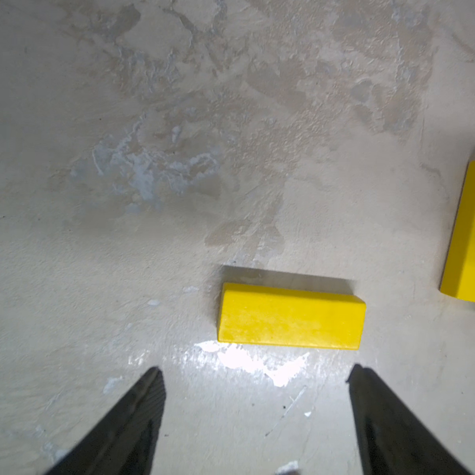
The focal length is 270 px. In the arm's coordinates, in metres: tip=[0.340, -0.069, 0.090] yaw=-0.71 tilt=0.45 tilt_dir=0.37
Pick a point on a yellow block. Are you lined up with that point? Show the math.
Yellow block: at (290, 317)
Spot straight below the gripper: (243, 316)
Error right in the picture ≈ 0.029 m
Error up in the picture ≈ -0.003 m
Picture right, in the arm's axes = (cos(yaw), sin(yaw)) = (cos(-0.71), sin(-0.71)) = (0.758, -0.652)
Picture up, in the arm's axes = (-sin(yaw), cos(yaw)) = (0.652, 0.758)
Move = error right × picture right + error up × picture up = 0.029 × (0.758, -0.652) + (-0.003) × (0.652, 0.758) = (0.020, -0.021) m
Goal = tip + move = (0.340, -0.069) + (0.020, -0.021) = (0.360, -0.090) m
Distance to move = √(0.020² + (-0.021)²) = 0.029 m
Lined up (within 0.02 m)? 0.029 ≥ 0.02, so no
